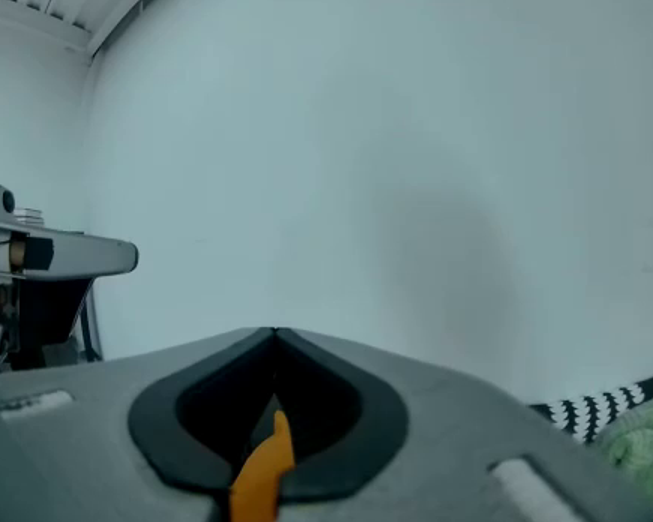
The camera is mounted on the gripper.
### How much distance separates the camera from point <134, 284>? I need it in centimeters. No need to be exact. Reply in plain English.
The camera sees point <134, 284> at a depth of 80 cm.

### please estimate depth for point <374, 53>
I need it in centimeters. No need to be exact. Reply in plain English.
Point <374, 53> has a depth from the camera of 42 cm.

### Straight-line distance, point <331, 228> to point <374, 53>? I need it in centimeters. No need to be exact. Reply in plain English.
The distance separating point <331, 228> and point <374, 53> is roughly 45 cm.

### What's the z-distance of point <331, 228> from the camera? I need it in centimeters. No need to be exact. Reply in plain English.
From the viewpoint of this photo, point <331, 228> is 52 cm away.

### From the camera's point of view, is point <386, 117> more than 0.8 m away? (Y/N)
N

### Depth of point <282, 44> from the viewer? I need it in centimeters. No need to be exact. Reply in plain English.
Looking through the camera, point <282, 44> is about 47 cm away.

